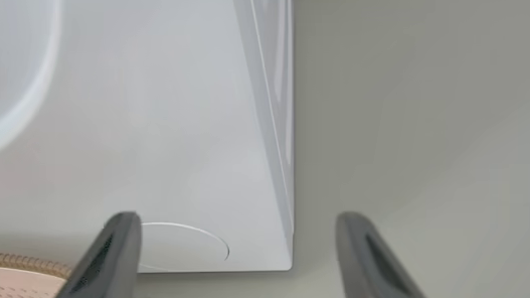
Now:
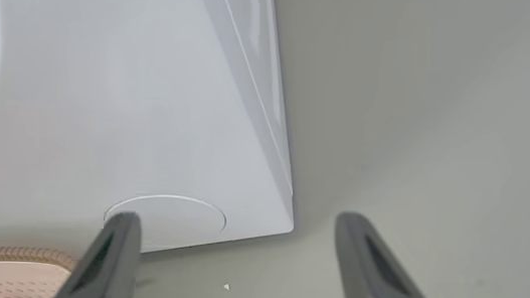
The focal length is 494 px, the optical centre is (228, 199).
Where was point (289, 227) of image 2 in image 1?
[287, 264]
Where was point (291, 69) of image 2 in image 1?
[304, 110]
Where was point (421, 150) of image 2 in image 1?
[421, 204]
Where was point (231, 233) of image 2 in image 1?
[233, 263]
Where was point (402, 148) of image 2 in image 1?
[403, 200]
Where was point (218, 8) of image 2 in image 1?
[258, 63]
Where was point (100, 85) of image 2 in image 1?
[137, 118]
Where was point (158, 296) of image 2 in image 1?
out of view
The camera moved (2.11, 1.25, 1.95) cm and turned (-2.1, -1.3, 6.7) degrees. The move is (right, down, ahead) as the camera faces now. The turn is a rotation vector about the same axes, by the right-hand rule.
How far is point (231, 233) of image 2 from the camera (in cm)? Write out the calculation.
Match in image 1: (233, 263)
Lens distortion: small
Corrected for the turn = (233, 263) rotated by (2.1, 1.3, -6.7) degrees = (251, 243)
Disparity in x = 251 - 231 = 20 px
Pixels from centre = 251 - 228 = 23 px
Depth = (focal length · move right - pixels from centre · move ahead) / disparity = (494 · 2.11 - 23 · 1.95) / 20 = (1042.34 - 44.85) / 20 = 997.49 / 20 = 49.9 cm
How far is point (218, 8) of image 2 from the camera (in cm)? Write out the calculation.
Match in image 1: (258, 63)
Lens distortion: small
Corrected for the turn = (258, 63) rotated by (2.1, 1.3, -6.7) degrees = (252, 40)
Disparity in x = 252 - 218 = 34 px
Pixels from centre = 252 - 228 = 24 px
Depth = (focal length · move right - pixels from centre · move ahead) / disparity = (494 · 2.11 - 24 · 1.95) / 34 = (1042.34 - 46.8) / 34 = 995.54 / 34 = 29.3 cm
